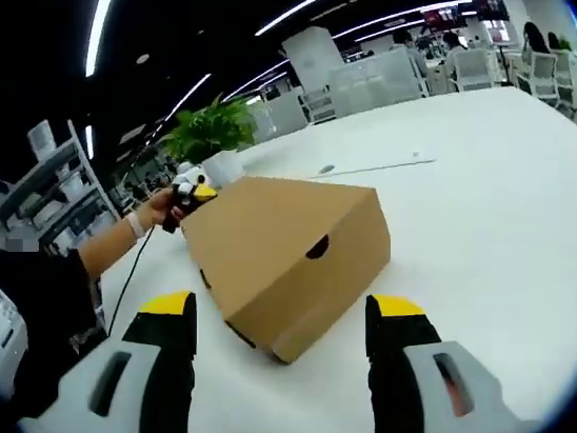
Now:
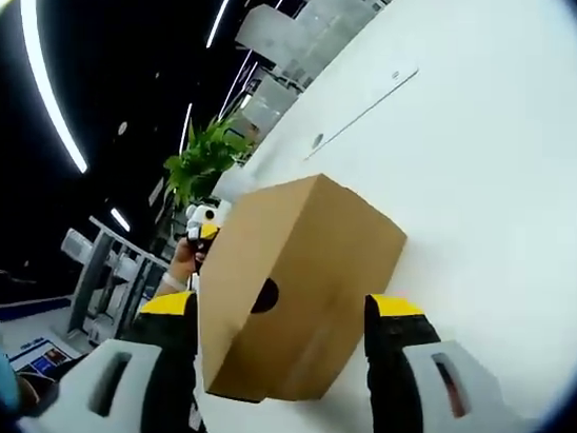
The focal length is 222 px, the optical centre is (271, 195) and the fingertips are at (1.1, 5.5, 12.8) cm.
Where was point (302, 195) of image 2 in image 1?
[355, 196]
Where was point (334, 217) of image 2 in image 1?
[367, 224]
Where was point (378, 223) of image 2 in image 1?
[383, 237]
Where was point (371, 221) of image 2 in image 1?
[380, 234]
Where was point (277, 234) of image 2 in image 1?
[324, 219]
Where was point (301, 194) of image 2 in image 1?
[354, 199]
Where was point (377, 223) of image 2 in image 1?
[382, 237]
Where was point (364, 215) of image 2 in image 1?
[379, 228]
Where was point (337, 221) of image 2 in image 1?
[367, 228]
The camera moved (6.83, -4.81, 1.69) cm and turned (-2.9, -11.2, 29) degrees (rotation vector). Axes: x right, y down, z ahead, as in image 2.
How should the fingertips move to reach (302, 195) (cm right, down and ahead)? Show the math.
Same point in image 1: (355, 196)
Lens distortion: small
Corrected for the turn = (355, 196) rotated by (2.9, 11.2, -29) degrees = (394, 128)
Disparity in x = 394 - 302 = 92 px
Pixels from centre = 394 - 271 = 123 px
Depth = (focal length · move right - pixels from centre · move ahead) / disparity = (222 · 6.83 - 123 · 1.69) / 92 = (1516.26 - 207.87) / 92 = 1308.39 / 92 = 14.2 cm
Right of the camera = (x - centre x) · depth / focal length = (302 - 271) · 14.2 / 222 = 2.0 cm
Down from the camera = (y - centre y) · depth / focal length = (195 - 195) · 14.2 / 222 = 0.0 cm
Offset = (right, down, depth) - fingertips = (2.0, 0.0, 14.2) - (1.1, 5.5, 12.8) = (0.9, -5.5, 1.4) cm
Between the fingers? no
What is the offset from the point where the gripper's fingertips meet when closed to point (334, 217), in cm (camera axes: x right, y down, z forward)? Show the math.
Same point in image 1: (367, 224)
Lens distortion: too large to triangulate
Estimated depth ≈ 13.5 cm
Right of the camera ≈ 4.0 cm
Down from the camera ≈ 1.4 cm
Offset = (right, down, depth) - fingertips = (4.0, 1.4, 13.5) - (1.1, 5.5, 12.8) = (2.9, -4.1, 0.7) cm
Between the fingers? no
